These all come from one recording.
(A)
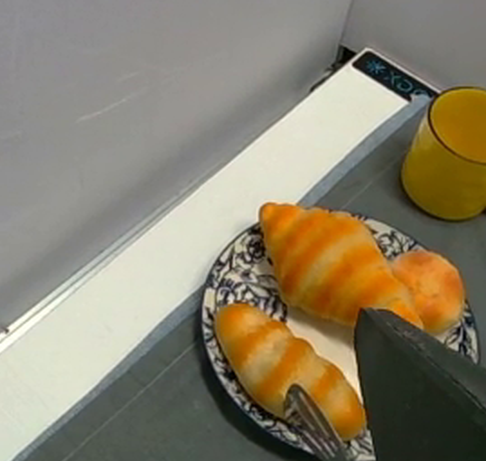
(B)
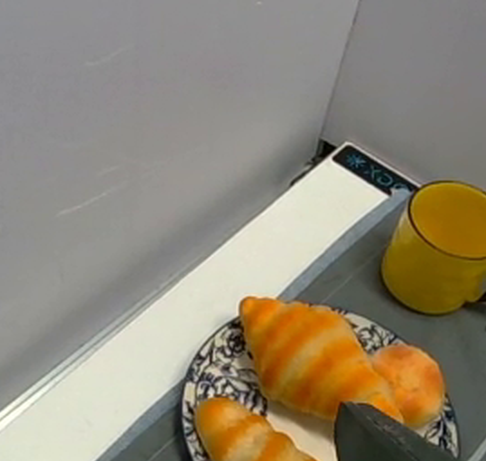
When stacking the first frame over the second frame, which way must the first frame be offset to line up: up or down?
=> down
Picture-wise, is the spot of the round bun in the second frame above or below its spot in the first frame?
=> below
